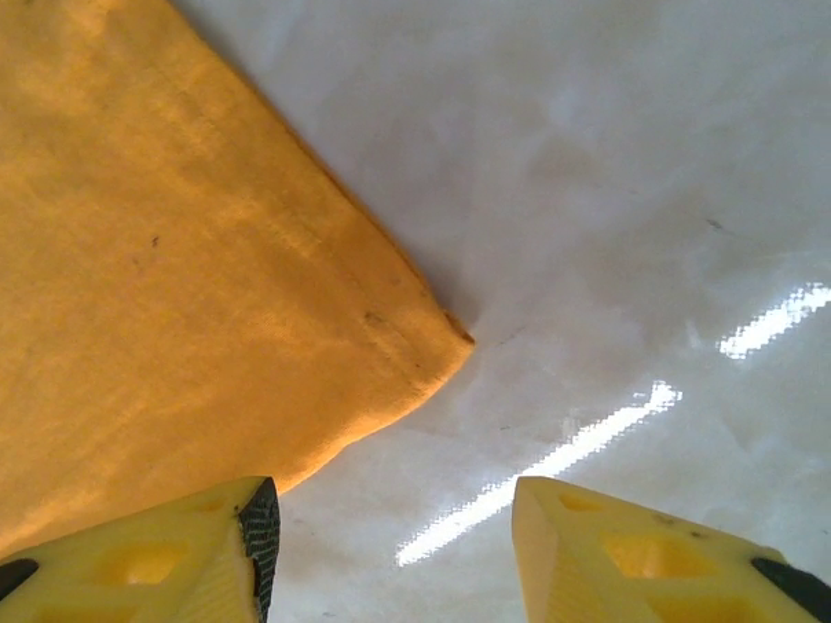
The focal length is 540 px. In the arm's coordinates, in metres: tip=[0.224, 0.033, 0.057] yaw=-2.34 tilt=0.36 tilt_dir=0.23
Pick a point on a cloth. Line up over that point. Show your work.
Cloth: pixel (185, 317)
Where the gripper would land: (450, 389)
Offset right in the image ≈ -0.077 m
Offset up in the image ≈ 0.013 m
Image right, in the arm's axes = (cos(yaw), sin(yaw)) = (cos(-2.34), sin(-2.34)) = (-0.696, -0.718)
Image up, in the arm's axes = (-sin(yaw), cos(yaw)) = (0.718, -0.696)
Move = offset right × image right + offset up × image up = -0.077 × (-0.696, -0.718) + 0.013 × (0.718, -0.696) = (0.063, 0.046) m
New position = tip + move = (0.224, 0.033) + (0.063, 0.046) = (0.287, 0.079) m
Length of the move = √(0.063² + 0.046²) = 0.078 m
Lined up before moving (within 0.02 m)? 0.078 ≥ 0.02, so no
